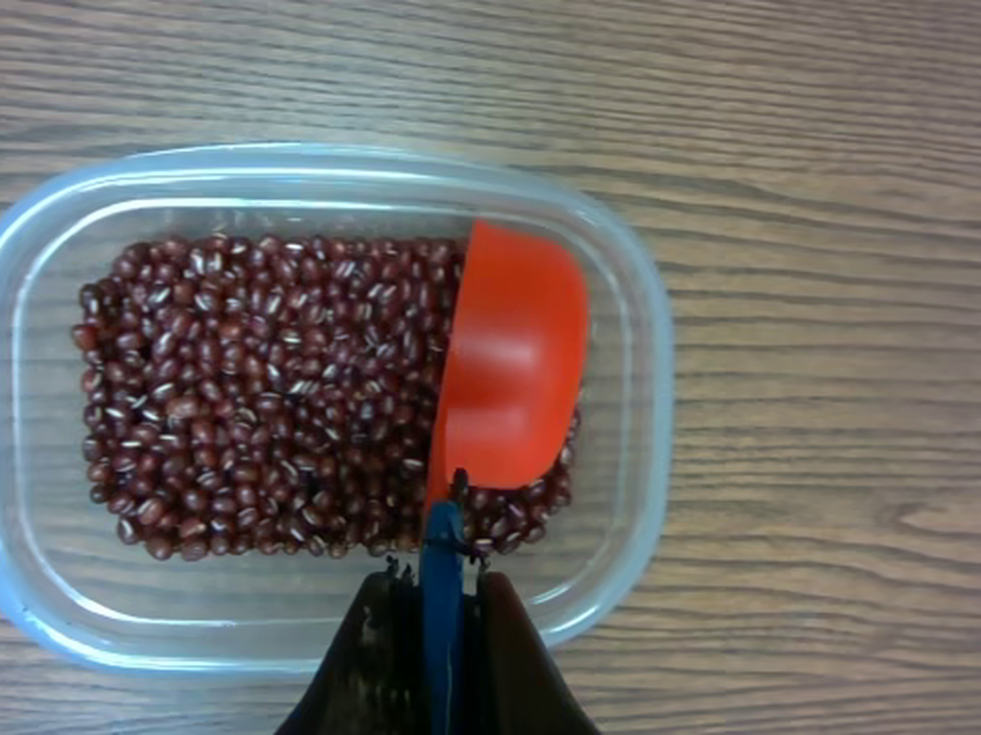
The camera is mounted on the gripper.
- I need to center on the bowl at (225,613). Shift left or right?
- Left
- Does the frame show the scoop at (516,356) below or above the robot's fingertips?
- Above
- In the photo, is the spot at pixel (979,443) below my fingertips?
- No
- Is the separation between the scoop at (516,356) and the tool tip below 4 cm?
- No
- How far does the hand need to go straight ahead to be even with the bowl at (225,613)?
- 3.7 in
